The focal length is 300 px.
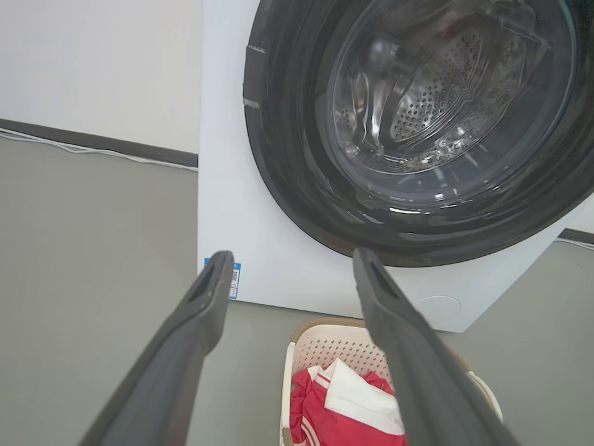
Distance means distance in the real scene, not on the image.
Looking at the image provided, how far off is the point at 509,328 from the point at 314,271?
54.4 cm

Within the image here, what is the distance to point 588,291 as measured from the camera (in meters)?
0.908

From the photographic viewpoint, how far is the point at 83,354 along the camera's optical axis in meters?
0.509

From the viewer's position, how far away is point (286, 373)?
0.411 m

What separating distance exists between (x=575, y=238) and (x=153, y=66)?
5.057ft

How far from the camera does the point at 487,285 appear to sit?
593mm

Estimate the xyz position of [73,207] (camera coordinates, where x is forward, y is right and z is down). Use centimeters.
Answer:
(73.7, -55.9, -3.8)

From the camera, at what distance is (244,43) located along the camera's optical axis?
0.341 meters

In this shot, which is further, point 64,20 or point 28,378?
point 64,20

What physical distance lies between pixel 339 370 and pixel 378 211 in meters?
0.261

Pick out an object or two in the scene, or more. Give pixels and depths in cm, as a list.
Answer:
- basket (323, 349): 52.1 cm

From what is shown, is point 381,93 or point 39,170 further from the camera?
point 39,170

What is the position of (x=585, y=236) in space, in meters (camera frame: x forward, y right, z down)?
(1.097, 1.089, 0.054)

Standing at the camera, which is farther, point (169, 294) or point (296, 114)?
point (169, 294)

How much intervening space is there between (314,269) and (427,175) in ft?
0.863

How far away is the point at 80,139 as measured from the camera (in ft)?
2.989

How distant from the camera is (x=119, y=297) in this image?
59.8cm

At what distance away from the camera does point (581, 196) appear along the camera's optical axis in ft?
1.351
